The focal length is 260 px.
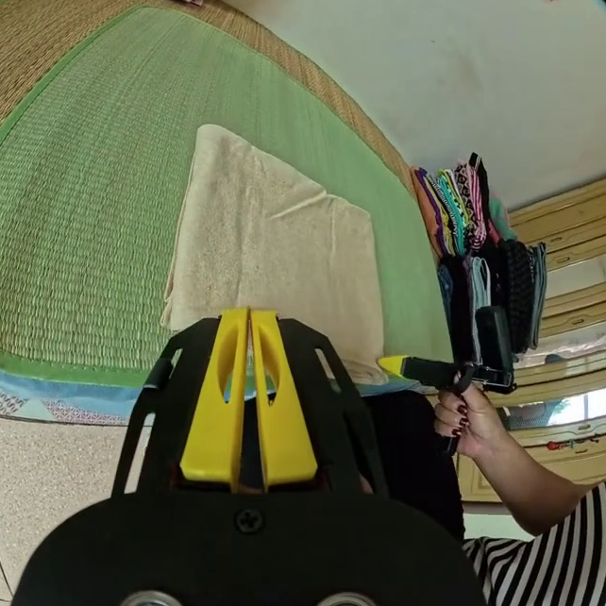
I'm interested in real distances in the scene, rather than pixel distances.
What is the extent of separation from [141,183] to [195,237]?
10.5cm

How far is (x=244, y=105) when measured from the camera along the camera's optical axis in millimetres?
436

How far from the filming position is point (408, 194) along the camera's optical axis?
1.034 metres

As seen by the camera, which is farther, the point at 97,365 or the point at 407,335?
the point at 407,335

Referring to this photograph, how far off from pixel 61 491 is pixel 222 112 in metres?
1.082

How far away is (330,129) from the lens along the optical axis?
2.217 feet

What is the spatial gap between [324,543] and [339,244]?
44.4 cm

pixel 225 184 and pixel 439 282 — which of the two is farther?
pixel 439 282

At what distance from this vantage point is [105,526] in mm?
33

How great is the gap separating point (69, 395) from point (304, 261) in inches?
12.91

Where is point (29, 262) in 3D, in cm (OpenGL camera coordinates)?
(-23.3, 4.1, -14.7)

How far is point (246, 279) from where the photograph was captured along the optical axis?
28.0 cm

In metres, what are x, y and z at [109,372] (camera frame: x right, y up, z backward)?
(-0.167, -0.060, -0.183)

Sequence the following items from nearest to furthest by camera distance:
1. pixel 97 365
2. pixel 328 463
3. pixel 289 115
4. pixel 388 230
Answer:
1. pixel 328 463
2. pixel 97 365
3. pixel 289 115
4. pixel 388 230

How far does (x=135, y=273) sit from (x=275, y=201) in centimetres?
21.6

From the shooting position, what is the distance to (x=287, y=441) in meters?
0.067

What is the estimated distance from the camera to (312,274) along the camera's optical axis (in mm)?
374

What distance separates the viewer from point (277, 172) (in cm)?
37.4

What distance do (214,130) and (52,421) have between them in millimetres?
878

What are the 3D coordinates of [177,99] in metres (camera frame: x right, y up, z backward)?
(-0.180, 0.331, -0.319)

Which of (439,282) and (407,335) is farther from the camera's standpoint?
(439,282)

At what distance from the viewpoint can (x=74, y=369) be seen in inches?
6.34

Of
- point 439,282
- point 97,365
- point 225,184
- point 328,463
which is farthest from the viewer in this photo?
point 439,282
